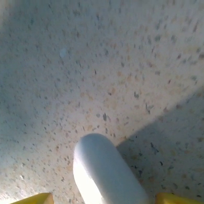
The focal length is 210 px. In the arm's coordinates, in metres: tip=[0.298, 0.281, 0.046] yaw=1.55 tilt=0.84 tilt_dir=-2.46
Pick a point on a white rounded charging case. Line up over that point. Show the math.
White rounded charging case: pixel (111, 193)
Where the gripper would land: (104, 203)
Gap right in the picture ≈ 0.003 m
Gap up in the picture ≈ 0.004 m
Picture right, in the arm's axes = (cos(yaw), sin(yaw)) = (cos(1.55), sin(1.55)) = (0.021, 1.000)
Picture up, in the arm's axes = (-sin(yaw), cos(yaw)) = (-1.000, 0.021)
Move = gap right * picture right + gap up * picture up = 0.003 * (0.021, 1.000) + 0.004 * (-1.000, 0.021) = (-0.004, 0.003) m
Target = tip + move = (0.298, 0.281) + (-0.004, 0.003) = (0.294, 0.284) m
Length of the move = sqrt((-0.004)^2 + 0.003^2) = 0.005 m
Already lined up (within 0.02 m)? 0.005 < 0.02, so yes
